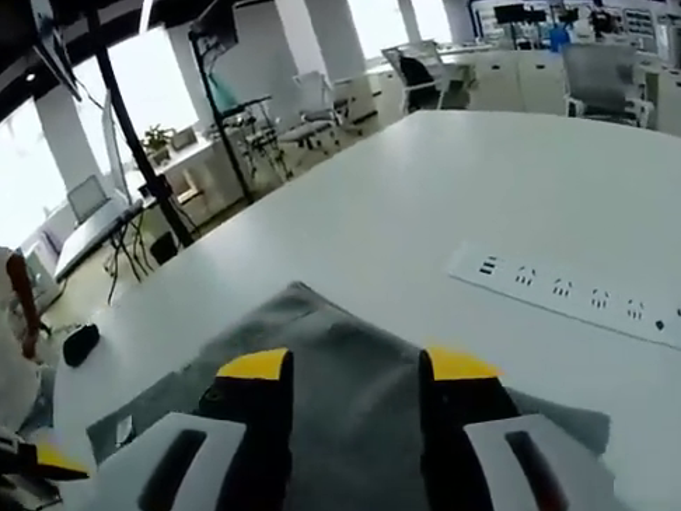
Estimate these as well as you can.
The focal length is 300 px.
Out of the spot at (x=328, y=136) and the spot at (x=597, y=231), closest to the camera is the spot at (x=597, y=231).
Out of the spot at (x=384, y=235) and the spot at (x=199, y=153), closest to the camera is the spot at (x=384, y=235).
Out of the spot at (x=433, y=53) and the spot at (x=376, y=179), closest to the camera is the spot at (x=376, y=179).
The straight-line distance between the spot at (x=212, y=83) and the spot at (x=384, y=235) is 1.6m.
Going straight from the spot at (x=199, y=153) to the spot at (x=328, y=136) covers 2.2m.
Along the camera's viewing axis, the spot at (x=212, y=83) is 1.4m out.
